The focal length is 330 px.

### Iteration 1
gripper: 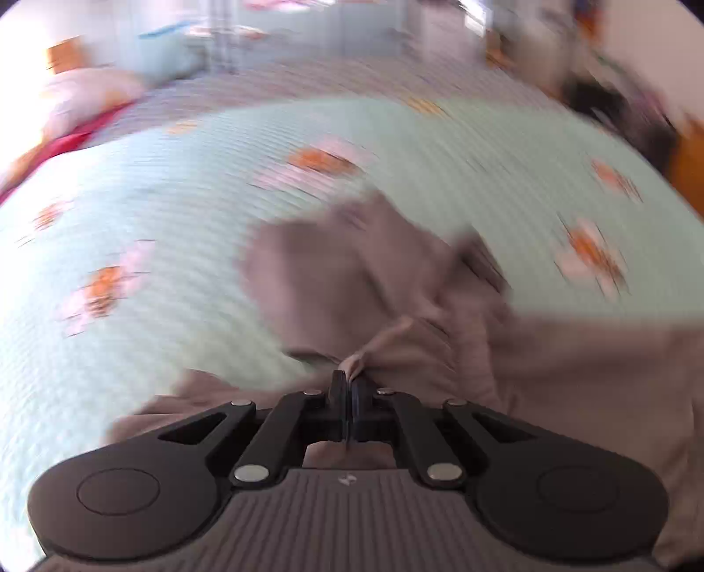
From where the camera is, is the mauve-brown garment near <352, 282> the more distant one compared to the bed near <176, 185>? Nope
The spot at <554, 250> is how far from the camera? 29.2 centimeters

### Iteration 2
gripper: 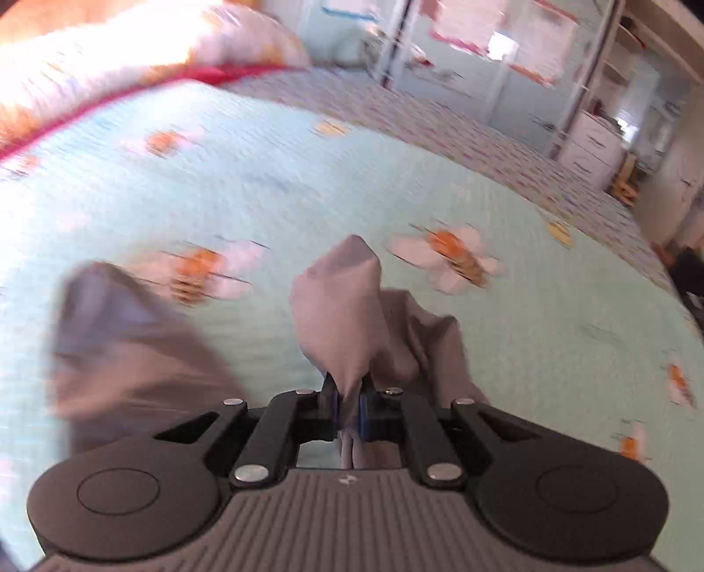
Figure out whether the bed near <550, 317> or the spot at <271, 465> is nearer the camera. The spot at <271, 465>
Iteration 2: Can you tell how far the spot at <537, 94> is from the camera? 151.4 centimeters
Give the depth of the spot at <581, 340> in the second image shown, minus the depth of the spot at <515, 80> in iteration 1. -60.5 centimeters
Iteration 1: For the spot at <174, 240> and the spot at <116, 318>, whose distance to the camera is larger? The spot at <174, 240>
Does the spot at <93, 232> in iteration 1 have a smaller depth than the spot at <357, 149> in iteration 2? Yep
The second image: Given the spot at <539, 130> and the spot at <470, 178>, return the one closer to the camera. The spot at <470, 178>
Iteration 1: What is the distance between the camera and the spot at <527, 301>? 24.9 centimeters
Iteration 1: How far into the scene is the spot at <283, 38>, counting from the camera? 158.7 centimeters
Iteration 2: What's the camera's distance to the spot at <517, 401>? 28.5 centimeters
